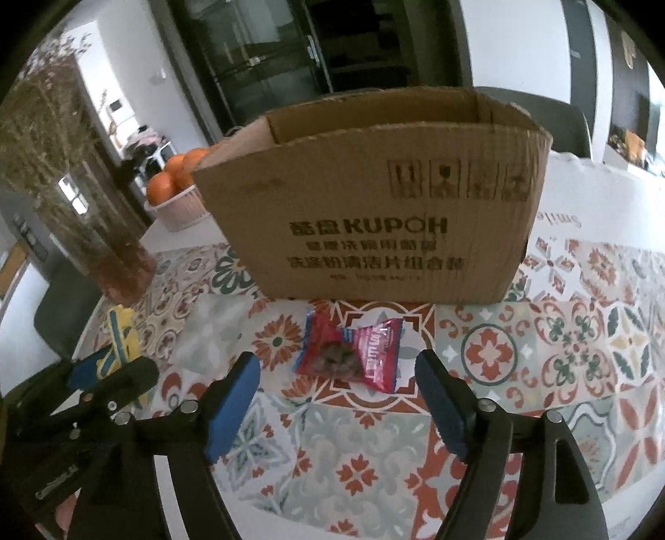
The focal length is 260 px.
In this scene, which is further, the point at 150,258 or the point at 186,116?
the point at 186,116

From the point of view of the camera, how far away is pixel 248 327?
0.810 feet

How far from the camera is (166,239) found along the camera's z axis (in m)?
0.44

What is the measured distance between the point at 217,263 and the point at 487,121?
14.30 inches

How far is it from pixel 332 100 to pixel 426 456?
319 mm

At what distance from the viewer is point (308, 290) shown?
23.3 centimetres

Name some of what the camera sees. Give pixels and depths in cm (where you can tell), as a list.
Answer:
- open cardboard box [382,216]: 14.9 cm
- patterned tablecloth [561,345]
- red snack packet [353,357]: 18.8 cm
- yellow band [121,336]

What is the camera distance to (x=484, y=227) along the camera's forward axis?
13.5 centimetres

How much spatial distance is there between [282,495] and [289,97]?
1600 mm

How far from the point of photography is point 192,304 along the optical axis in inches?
11.51

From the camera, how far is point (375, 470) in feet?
0.47

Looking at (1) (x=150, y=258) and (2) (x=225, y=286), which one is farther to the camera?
(1) (x=150, y=258)

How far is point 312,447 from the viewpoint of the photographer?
0.16m

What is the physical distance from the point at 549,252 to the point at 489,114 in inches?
6.35

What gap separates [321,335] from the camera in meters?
0.20

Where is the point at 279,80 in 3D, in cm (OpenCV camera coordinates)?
(-31.5, -114.6, 106.0)

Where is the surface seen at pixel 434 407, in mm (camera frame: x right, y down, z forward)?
(39, 48, 89)

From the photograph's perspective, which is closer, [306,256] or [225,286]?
[306,256]
